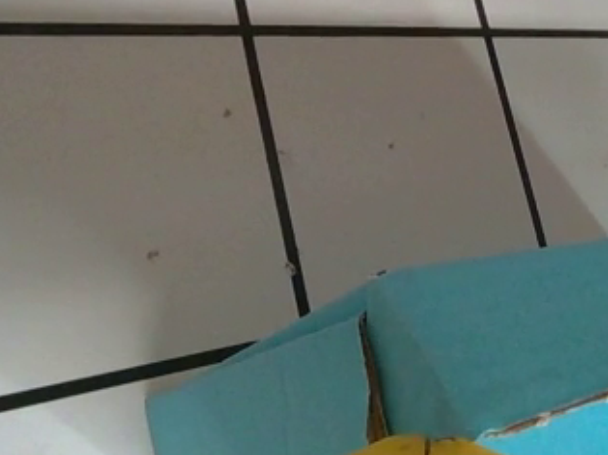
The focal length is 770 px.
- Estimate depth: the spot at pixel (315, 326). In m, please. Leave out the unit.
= 0.129
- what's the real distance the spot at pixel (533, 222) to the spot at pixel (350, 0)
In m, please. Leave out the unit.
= 0.106
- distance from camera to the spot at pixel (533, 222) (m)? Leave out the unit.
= 0.279
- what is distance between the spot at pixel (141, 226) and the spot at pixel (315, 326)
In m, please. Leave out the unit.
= 0.107
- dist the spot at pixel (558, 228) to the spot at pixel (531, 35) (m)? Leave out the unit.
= 0.081
